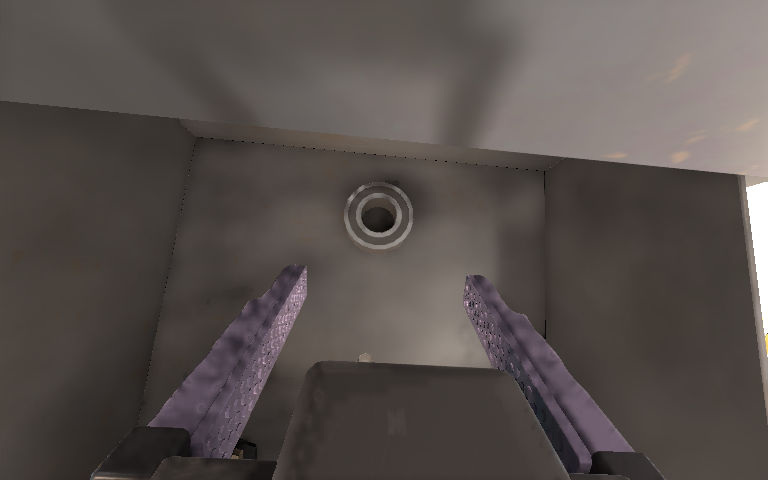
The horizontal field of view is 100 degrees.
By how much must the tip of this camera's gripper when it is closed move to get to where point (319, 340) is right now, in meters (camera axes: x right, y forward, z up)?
(-0.069, 0.173, -0.083)

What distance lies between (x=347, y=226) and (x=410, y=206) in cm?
6.8

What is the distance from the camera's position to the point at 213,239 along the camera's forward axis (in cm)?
35.4

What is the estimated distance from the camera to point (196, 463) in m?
0.054

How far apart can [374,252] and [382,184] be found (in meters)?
0.073

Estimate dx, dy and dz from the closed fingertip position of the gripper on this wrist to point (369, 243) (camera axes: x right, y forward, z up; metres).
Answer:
(-0.016, 0.159, 0.020)

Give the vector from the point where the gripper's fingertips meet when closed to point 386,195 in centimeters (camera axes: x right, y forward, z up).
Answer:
(0.2, 16.9, 7.0)

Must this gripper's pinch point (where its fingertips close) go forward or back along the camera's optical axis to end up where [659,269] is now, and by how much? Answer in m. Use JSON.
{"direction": "forward", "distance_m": 0.053}

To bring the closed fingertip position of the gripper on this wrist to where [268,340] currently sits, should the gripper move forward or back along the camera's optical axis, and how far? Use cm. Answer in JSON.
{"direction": "back", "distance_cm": 5.8}

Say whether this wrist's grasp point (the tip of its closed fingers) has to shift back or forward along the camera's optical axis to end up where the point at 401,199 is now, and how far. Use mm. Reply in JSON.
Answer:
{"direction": "forward", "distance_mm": 169}

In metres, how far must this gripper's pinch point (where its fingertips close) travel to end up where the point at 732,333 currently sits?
0.187

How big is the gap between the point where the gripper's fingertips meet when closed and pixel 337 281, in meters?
0.193

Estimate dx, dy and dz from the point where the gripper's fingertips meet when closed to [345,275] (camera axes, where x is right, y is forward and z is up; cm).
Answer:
(-4.3, 18.6, -1.6)

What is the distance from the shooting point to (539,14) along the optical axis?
83 millimetres

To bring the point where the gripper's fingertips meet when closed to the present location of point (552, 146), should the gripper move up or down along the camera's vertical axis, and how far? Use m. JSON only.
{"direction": "up", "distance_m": 0.066}

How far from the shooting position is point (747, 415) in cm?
16.3

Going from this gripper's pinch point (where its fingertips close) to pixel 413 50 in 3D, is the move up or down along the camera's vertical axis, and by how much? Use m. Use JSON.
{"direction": "up", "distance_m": 0.081}

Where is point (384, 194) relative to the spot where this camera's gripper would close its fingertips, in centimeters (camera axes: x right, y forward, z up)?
(-0.1, 16.9, 7.1)

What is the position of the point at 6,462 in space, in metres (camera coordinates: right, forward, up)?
(-0.236, 0.202, -0.139)

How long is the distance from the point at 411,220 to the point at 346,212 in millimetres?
67
